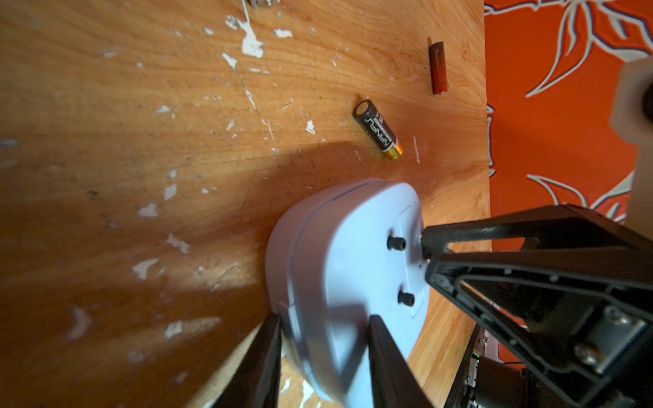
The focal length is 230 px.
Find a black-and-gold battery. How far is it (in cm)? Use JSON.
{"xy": [378, 129], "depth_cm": 15.2}
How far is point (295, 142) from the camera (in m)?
0.12
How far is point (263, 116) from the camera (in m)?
0.10
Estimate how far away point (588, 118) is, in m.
0.44
